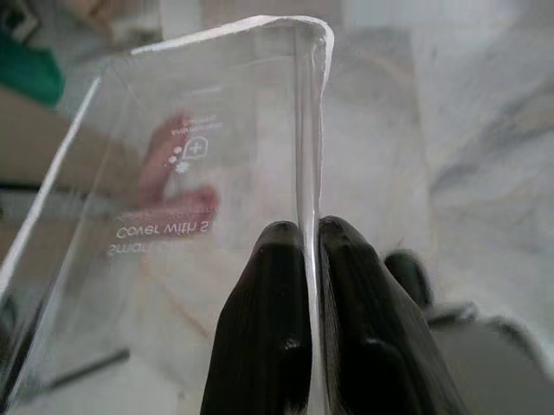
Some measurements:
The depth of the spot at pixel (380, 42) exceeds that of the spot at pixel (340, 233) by 0.612 m.
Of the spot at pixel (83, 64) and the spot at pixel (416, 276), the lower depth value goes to the spot at pixel (416, 276).
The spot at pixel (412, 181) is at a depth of 0.642 m.
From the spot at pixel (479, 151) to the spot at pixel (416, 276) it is 0.250 m.
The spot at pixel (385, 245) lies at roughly 0.638 m from the camera.
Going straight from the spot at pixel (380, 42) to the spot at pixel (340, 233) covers 0.718 m.
